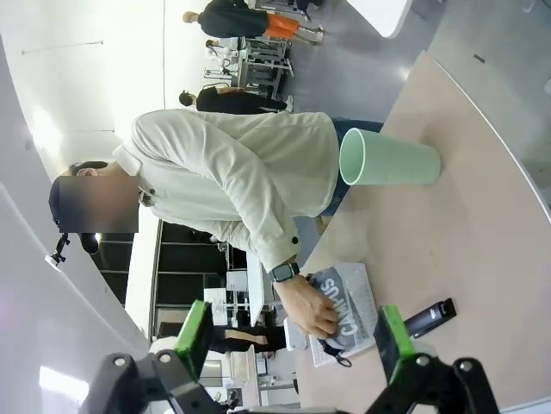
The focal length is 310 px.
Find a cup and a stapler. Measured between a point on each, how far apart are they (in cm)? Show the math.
Cup: at (387, 157), depth ≈ 43.5 cm
Stapler: at (430, 318), depth ≈ 43.0 cm
Gap in the image plane ≈ 26.1 cm
Depth gap = 43.5 - 43.0 = 0.5 cm
Straight-line distance = √(gap in the image plane² + depth gap²) = √(26.1² + 0.5²) = 26.1 cm
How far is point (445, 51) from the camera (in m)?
1.43
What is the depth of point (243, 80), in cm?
461.4
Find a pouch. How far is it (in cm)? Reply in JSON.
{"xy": [349, 302], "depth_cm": 64.2}
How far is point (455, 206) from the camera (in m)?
0.44
